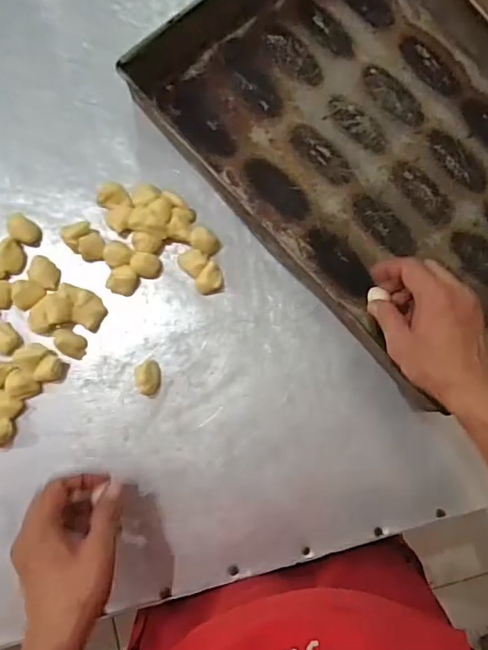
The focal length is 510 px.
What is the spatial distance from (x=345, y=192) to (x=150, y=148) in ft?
0.757

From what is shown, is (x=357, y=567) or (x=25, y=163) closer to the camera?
(x=357, y=567)

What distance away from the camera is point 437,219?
591 millimetres

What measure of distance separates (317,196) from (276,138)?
3.32 inches

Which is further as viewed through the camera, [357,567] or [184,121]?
[184,121]

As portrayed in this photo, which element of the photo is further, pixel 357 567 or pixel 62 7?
pixel 62 7

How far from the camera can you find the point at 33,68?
2.016 ft

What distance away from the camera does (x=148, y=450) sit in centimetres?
55.4

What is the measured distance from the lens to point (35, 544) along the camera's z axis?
42.4 centimetres

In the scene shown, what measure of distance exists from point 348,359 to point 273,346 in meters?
0.087

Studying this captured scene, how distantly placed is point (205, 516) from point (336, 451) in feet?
0.531

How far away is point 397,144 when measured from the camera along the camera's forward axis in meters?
0.607

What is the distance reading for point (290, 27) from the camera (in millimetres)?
624

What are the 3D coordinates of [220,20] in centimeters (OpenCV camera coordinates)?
(-2.4, -34.6, 61.0)

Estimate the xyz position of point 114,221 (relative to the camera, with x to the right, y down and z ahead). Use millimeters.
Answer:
(-140, -112, 584)

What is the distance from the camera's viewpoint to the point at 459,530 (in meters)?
1.325

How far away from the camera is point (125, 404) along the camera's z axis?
22.07 inches

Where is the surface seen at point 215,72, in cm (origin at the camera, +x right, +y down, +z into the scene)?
(-3.0, -29.0, 61.5)

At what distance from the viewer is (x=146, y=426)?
0.558m

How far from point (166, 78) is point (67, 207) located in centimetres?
18.6

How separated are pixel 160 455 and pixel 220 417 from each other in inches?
2.99
